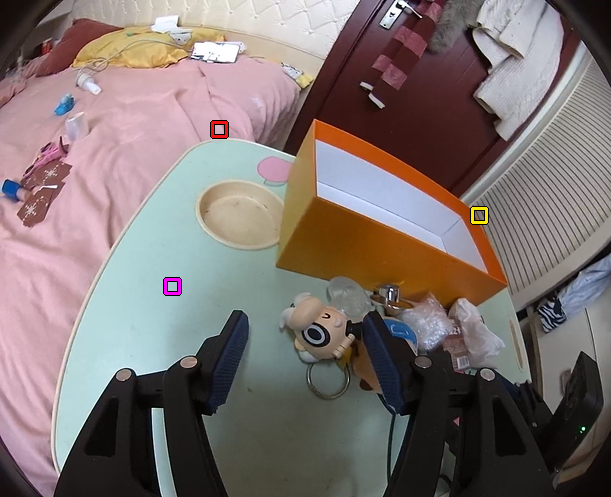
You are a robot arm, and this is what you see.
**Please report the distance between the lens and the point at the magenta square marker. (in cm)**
Roughly 12.6 centimeters from the viewpoint.

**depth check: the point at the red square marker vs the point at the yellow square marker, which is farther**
Probably the point at the yellow square marker.

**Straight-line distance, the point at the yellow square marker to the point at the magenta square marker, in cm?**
Roughly 107.0 centimeters in a straight line.

